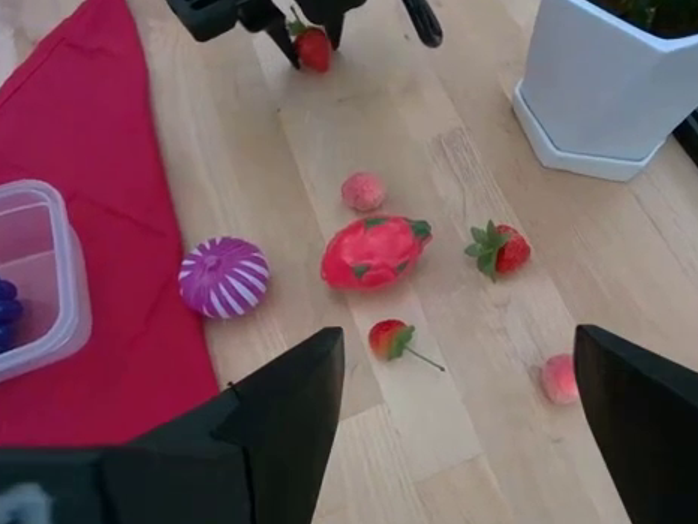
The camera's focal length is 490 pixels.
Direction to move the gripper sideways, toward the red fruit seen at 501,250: right.
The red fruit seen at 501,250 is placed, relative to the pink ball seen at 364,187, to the right in this shot.
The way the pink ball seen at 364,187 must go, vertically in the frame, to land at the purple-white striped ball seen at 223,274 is down.
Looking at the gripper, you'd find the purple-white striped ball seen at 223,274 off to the left in this shot.
